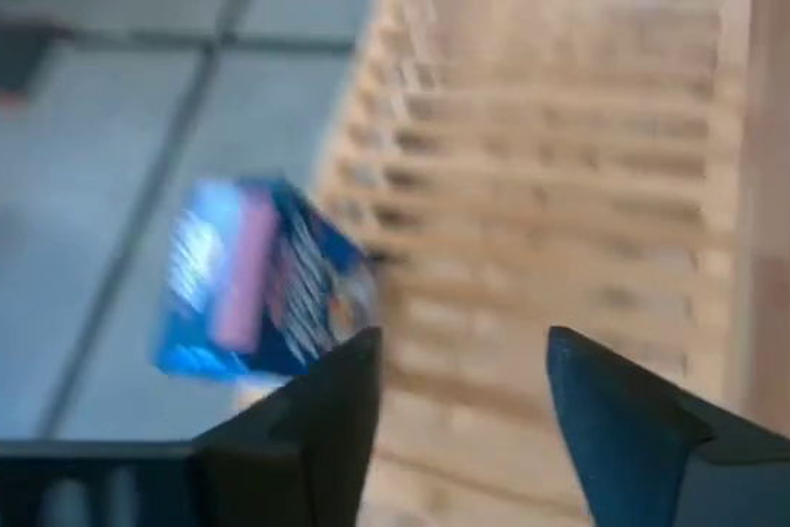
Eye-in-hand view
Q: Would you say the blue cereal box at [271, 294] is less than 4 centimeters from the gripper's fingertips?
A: No.
